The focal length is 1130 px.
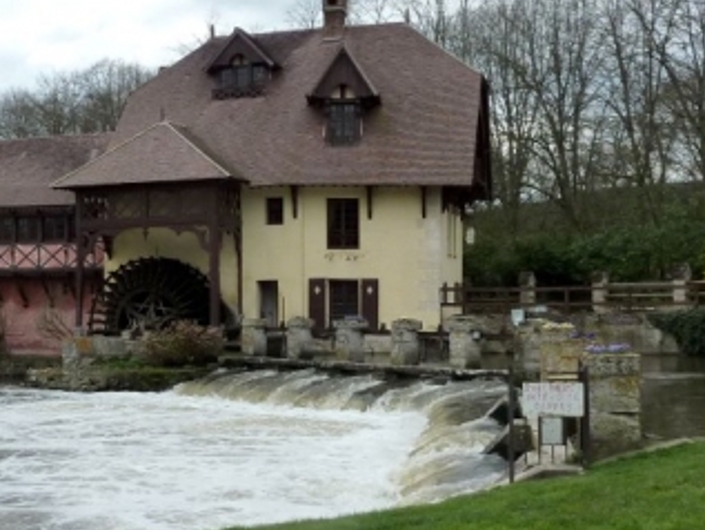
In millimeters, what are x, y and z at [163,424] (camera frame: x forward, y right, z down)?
(19320, -3262, 2740)

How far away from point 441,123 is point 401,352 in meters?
8.54

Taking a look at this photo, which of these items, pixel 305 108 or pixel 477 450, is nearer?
pixel 477 450

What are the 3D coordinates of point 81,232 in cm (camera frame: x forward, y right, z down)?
(3021, -737, -88)

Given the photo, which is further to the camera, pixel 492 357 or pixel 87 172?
pixel 87 172

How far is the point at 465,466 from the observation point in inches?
496

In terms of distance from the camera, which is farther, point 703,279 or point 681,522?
point 703,279

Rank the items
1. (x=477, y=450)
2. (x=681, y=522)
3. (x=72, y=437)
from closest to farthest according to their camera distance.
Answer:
1. (x=681, y=522)
2. (x=477, y=450)
3. (x=72, y=437)

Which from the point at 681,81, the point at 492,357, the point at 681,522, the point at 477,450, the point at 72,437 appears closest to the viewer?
the point at 681,522

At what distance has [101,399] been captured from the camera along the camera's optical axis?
23.7 meters

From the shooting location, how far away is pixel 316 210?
97.9 ft

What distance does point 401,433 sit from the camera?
57.2ft

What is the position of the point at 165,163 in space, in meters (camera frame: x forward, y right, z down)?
(29.66, -4.95, -2.68)

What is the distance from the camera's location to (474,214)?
4111 cm

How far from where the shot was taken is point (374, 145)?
30.0 metres

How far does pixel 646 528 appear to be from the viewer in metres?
6.82

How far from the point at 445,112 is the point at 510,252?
22.8ft

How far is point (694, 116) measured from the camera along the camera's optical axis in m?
37.6

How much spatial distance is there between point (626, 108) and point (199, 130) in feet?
53.2

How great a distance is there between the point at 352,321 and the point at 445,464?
1220 centimetres

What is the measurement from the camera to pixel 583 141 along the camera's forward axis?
41883mm

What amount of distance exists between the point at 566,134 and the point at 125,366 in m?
21.4

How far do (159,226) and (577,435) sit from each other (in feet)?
66.7
